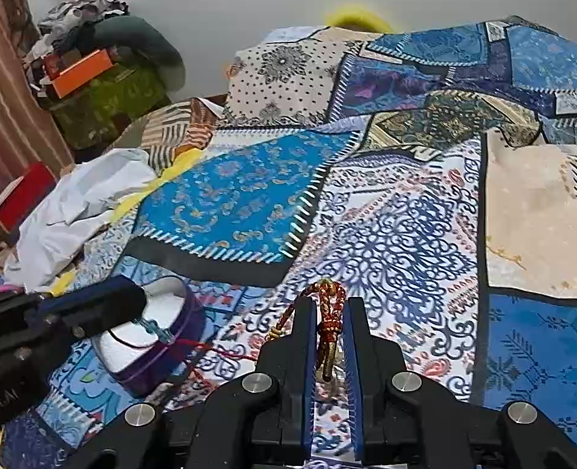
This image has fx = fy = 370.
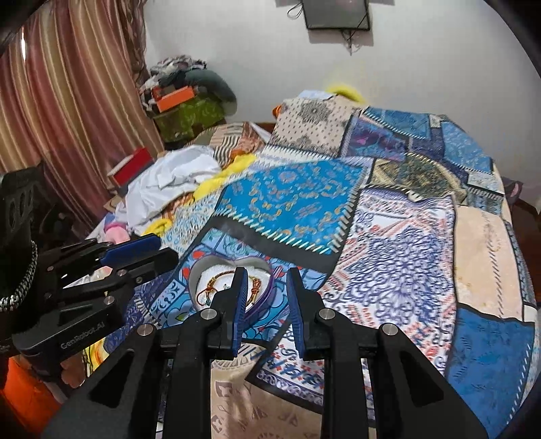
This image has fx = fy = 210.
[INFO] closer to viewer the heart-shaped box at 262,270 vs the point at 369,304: point at 369,304
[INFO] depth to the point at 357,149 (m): 0.54
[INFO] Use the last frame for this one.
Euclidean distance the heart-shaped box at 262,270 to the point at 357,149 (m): 0.49
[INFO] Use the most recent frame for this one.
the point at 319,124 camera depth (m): 0.55
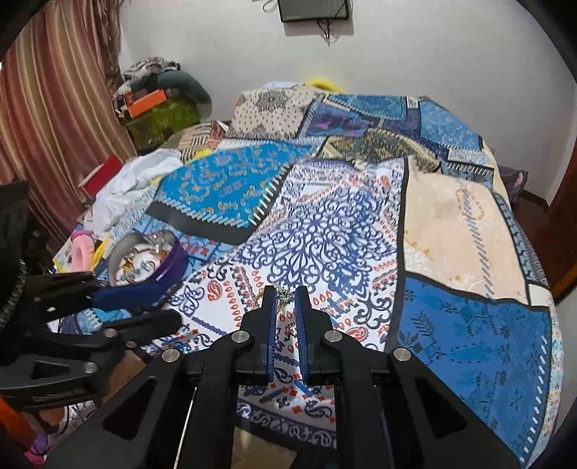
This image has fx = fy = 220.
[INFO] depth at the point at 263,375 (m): 0.06
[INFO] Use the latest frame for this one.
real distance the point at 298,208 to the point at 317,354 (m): 0.17
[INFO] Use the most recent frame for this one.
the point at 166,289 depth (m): 0.21
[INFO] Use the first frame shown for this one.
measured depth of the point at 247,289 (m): 0.32
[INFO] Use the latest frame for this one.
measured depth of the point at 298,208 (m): 0.23
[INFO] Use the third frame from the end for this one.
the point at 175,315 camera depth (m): 0.28
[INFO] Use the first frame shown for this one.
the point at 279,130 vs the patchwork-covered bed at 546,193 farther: point at 279,130
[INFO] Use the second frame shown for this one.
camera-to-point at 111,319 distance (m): 0.08
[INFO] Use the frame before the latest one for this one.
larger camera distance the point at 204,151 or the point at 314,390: point at 204,151
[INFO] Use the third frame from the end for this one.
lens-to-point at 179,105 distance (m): 1.14
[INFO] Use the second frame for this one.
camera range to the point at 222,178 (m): 0.52
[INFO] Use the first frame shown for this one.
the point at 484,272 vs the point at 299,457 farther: point at 484,272
